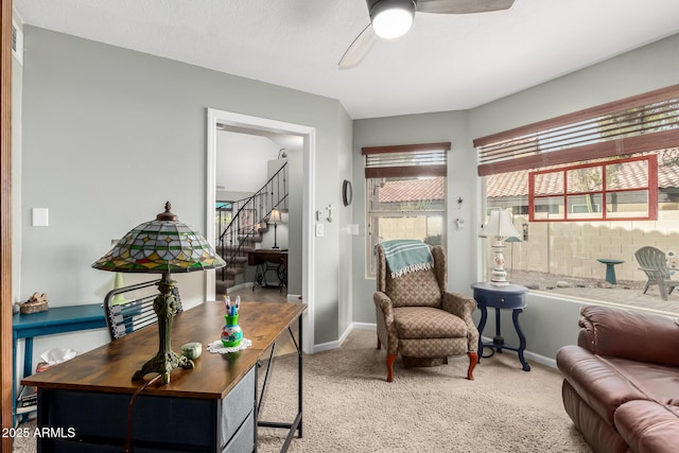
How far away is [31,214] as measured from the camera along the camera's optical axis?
2.19 meters

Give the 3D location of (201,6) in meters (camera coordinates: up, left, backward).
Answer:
(1.33, 0.84, -2.00)

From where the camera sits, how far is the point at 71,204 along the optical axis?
2.32 metres

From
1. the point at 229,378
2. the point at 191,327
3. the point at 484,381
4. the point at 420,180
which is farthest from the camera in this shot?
the point at 420,180

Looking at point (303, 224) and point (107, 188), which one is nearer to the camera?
point (107, 188)

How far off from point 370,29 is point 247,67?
1417 millimetres

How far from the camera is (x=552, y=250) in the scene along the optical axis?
319 centimetres

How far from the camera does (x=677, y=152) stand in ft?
7.84

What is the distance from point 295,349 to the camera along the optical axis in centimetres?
343

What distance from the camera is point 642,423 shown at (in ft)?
4.48

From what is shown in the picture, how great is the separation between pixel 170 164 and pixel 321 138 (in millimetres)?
1460

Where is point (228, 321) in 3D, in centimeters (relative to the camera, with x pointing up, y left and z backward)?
(-38, 44, -130)

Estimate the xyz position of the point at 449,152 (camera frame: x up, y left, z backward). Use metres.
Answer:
(0.87, -1.29, -3.87)

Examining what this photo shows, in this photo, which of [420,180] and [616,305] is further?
[420,180]

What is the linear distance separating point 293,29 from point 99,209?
1888 millimetres

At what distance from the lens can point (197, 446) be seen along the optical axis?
0.98m

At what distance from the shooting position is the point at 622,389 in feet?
5.21

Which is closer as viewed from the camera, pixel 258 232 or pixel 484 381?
pixel 484 381

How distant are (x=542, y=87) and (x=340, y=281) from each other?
276 centimetres

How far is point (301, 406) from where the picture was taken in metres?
2.05

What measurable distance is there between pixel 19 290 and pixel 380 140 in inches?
139

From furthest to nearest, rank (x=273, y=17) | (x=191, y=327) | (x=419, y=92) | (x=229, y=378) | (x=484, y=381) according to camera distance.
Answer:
(x=419, y=92), (x=484, y=381), (x=273, y=17), (x=191, y=327), (x=229, y=378)

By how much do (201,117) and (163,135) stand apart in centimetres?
34
